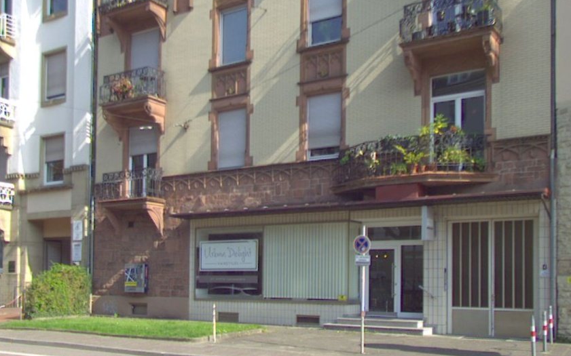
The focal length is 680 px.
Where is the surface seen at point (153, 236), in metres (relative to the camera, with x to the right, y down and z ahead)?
(-4.81, 2.03, 24.13)

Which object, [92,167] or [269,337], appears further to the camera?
[92,167]

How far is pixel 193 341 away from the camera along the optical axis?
52.6 feet

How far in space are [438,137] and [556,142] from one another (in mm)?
2810

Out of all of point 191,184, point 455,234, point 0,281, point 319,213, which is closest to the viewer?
point 455,234

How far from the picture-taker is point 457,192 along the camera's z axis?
750 inches

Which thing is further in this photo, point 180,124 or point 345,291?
point 180,124

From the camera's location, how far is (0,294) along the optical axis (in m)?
27.6

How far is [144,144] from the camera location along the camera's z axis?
25.2 metres

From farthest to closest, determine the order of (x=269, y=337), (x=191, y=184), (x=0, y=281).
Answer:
(x=0, y=281)
(x=191, y=184)
(x=269, y=337)

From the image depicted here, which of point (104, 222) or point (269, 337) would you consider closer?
point (269, 337)

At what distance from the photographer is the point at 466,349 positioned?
15.7 metres

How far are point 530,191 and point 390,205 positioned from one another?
11.4ft

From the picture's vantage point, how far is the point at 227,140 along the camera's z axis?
23.3 m

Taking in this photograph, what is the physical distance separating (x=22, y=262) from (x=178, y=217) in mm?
9115

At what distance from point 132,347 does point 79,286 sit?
9749 mm

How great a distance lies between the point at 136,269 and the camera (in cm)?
2394

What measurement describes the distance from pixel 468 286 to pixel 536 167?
342 centimetres

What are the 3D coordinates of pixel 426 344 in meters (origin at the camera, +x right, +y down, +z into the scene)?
(3.47, 3.99, 16.85)

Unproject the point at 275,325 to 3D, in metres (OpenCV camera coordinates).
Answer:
(-0.32, 4.51, 21.18)

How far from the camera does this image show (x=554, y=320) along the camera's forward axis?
16.8m

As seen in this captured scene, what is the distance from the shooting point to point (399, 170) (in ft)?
64.3

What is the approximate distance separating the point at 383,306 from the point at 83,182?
12.4 m
